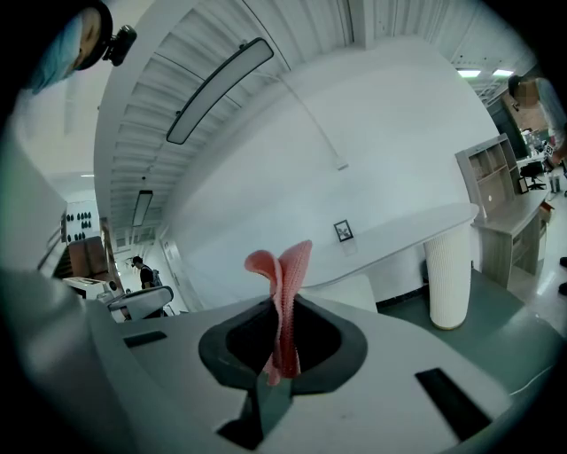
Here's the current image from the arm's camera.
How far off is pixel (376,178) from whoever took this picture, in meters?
Around 0.89m
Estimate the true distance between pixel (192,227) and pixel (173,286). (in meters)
Around 2.32m
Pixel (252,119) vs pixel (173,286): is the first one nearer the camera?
Yes
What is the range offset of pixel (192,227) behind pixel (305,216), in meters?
Around 0.71m
